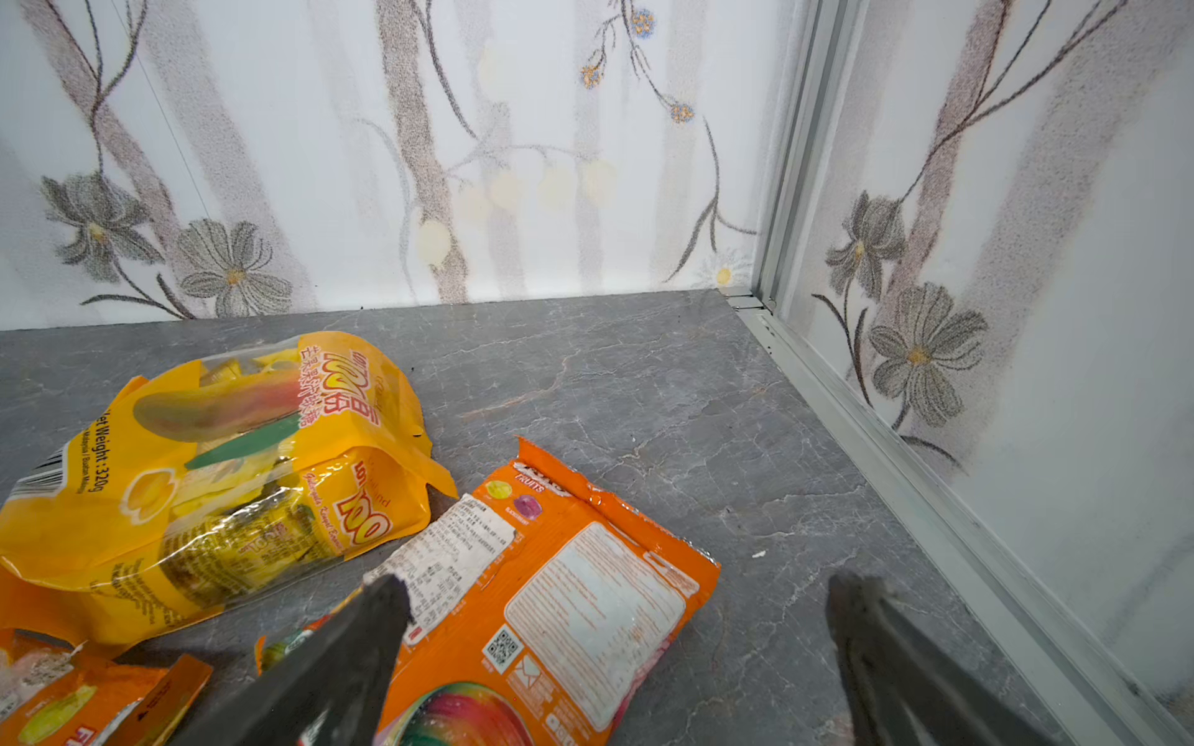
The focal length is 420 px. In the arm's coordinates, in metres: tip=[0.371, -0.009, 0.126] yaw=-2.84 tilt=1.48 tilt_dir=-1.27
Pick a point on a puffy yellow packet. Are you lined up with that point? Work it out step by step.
Puffy yellow packet: at (250, 467)
Going straight down, the gripper lands: below the picture
Gap right in the picture ≈ -0.165 m
Gap up in the picture ≈ 0.088 m
Picture right, in the arm's axes = (cos(yaw), sin(yaw)) = (cos(-2.84), sin(-2.84)) = (-0.955, -0.297)
Picture up, in the arm's axes = (-sin(yaw), cos(yaw)) = (0.297, -0.955)
Move = gap right × picture right + gap up × picture up = -0.165 × (-0.955, -0.297) + 0.088 × (0.297, -0.955) = (0.184, -0.035) m
Goal = tip + move = (0.371, -0.009) + (0.184, -0.035) = (0.555, -0.044) m
Distance to move = √(0.184² + (-0.035)²) = 0.187 m
Lined up (within 0.02 m)? 0.187 ≥ 0.02, so no
